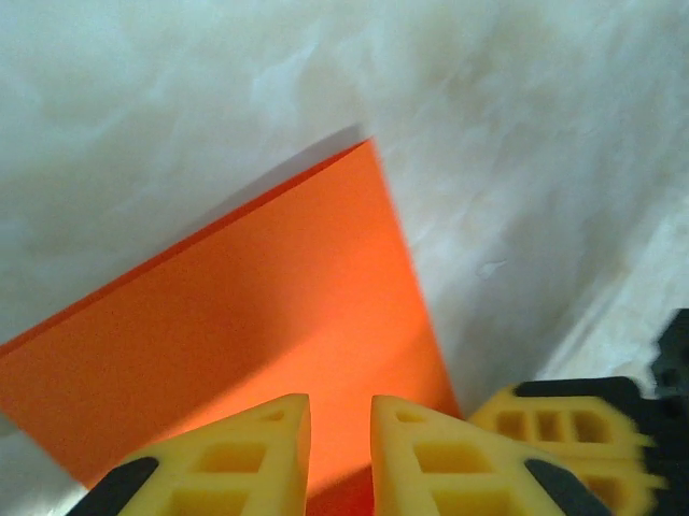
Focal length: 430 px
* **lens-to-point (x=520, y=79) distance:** 154 millimetres
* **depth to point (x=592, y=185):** 200 millimetres
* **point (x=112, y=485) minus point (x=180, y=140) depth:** -30 millimetres
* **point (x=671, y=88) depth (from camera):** 239 millimetres
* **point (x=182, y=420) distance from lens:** 96 millimetres
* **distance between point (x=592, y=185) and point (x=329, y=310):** 157 millimetres
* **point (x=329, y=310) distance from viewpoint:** 117 millimetres
